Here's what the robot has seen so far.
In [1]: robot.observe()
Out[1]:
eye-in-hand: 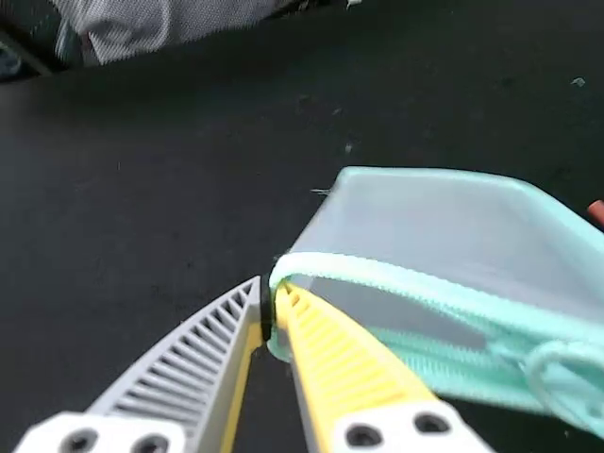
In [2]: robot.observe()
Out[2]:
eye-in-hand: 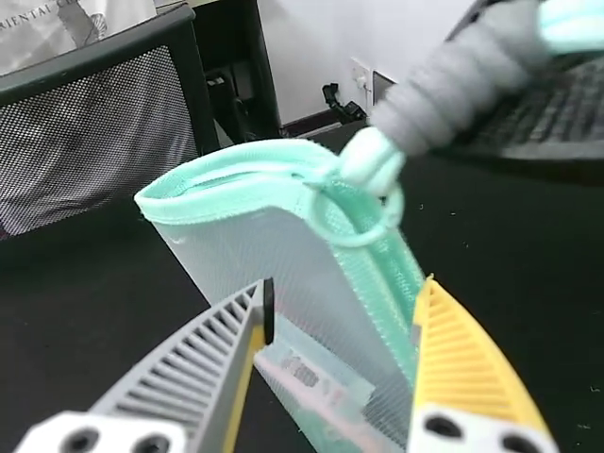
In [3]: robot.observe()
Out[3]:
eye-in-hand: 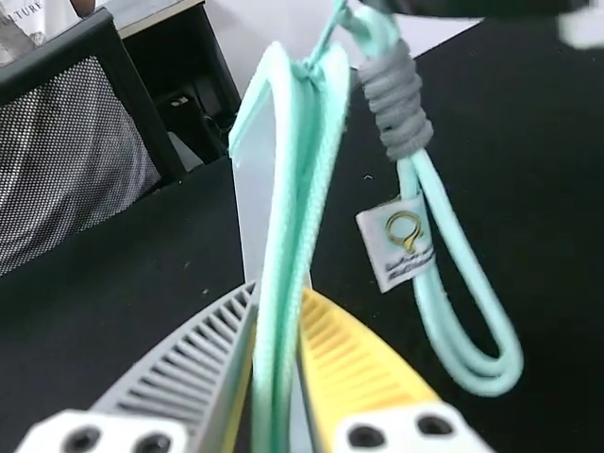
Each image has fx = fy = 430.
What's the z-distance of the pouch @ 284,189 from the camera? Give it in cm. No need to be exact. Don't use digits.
Eleven centimetres

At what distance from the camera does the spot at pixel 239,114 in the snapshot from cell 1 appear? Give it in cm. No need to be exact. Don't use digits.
Forty-four centimetres

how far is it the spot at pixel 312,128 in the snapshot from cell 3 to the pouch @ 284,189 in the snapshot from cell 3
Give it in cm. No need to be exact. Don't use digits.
Two centimetres

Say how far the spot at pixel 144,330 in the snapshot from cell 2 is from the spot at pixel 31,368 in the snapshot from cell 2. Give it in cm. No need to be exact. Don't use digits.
Thirteen centimetres

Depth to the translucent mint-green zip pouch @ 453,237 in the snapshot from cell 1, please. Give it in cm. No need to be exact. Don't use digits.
Twenty-six centimetres

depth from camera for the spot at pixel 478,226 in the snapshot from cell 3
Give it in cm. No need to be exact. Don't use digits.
Thirty-three centimetres

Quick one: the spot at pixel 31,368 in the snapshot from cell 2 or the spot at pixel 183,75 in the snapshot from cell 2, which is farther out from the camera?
The spot at pixel 183,75 in the snapshot from cell 2

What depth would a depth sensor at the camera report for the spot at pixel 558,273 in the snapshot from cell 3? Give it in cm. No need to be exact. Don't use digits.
Twenty-eight centimetres

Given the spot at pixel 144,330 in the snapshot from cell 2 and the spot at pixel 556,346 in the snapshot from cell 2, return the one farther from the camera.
The spot at pixel 144,330 in the snapshot from cell 2

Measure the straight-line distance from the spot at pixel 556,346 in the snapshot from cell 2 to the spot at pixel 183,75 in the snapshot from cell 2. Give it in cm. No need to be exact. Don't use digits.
Fifty-seven centimetres

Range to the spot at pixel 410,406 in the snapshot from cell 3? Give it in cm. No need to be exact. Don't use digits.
Eight centimetres

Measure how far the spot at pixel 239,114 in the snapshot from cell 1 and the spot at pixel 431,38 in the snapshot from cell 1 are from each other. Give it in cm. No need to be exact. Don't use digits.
Twenty centimetres

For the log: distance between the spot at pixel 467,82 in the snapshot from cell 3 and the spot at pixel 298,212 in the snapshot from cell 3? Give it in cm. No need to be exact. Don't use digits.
Forty-five centimetres

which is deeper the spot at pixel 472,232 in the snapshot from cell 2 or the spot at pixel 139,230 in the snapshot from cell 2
The spot at pixel 139,230 in the snapshot from cell 2

